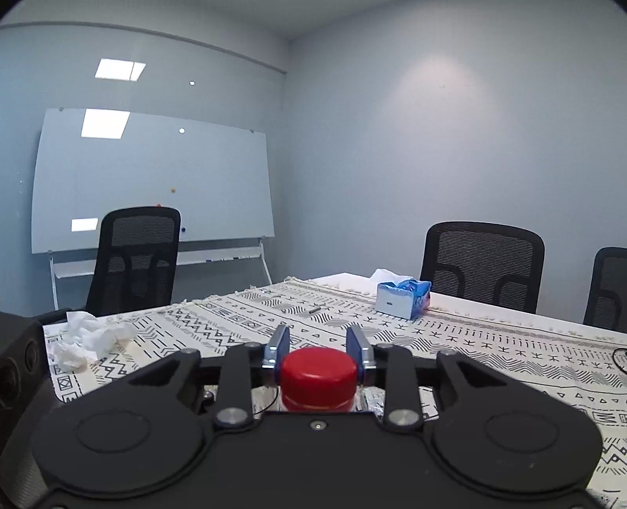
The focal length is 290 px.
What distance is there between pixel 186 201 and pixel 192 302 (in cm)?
131.4

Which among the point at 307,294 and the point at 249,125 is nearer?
the point at 307,294

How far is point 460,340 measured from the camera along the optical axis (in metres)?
0.540

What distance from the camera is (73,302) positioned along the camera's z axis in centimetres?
125.6

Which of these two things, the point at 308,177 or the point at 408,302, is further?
the point at 308,177

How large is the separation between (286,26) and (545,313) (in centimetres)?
298.0

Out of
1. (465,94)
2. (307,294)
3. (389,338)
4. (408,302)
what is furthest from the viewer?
(465,94)

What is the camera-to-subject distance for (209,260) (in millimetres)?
1879

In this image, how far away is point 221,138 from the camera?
1951mm

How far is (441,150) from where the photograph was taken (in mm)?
1539

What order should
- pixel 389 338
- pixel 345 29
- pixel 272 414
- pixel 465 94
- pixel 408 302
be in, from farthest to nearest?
1. pixel 345 29
2. pixel 465 94
3. pixel 408 302
4. pixel 389 338
5. pixel 272 414

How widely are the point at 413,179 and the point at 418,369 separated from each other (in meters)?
1.769

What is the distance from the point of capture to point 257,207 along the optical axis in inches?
85.21

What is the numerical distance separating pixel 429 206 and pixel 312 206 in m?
0.917

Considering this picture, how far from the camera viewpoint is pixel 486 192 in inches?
54.92

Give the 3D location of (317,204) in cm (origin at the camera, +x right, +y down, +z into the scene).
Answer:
(-1.4, -44.9, 218.0)

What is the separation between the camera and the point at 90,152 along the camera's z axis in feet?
4.143

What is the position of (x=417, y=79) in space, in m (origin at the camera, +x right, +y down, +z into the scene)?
(0.643, -1.207, 1.563)

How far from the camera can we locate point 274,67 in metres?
2.222

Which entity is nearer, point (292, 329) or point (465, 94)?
point (292, 329)

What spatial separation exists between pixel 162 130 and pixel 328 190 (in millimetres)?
1265

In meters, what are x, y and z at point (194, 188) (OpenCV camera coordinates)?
(-0.831, -0.514, 1.803)

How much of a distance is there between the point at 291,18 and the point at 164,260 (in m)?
2.413
